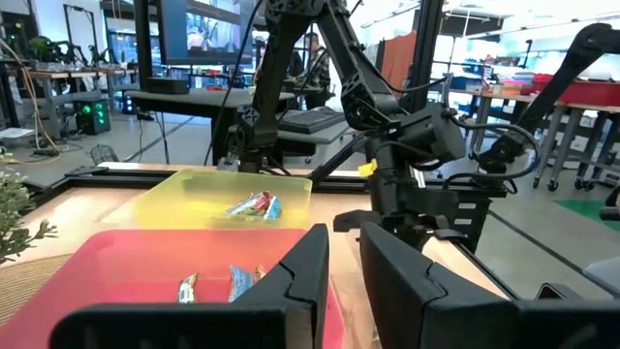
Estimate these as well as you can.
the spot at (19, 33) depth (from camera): 344.8 cm.
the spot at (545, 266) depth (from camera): 202.9 cm.
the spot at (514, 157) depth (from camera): 73.4 cm.
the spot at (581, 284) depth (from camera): 186.8 cm.
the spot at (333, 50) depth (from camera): 47.6 cm.
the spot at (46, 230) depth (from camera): 26.5 cm.
